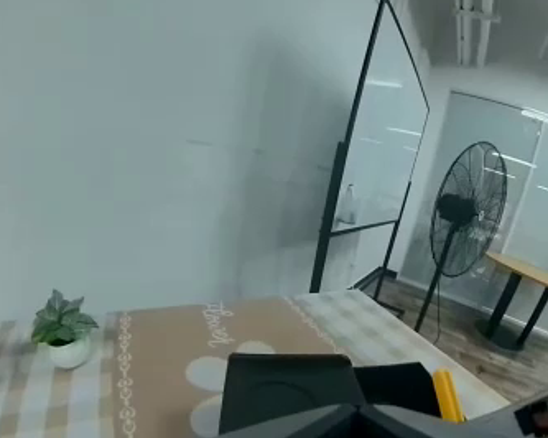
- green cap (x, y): Not in frame.
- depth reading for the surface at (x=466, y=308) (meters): 1.94
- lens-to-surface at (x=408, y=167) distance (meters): 1.48
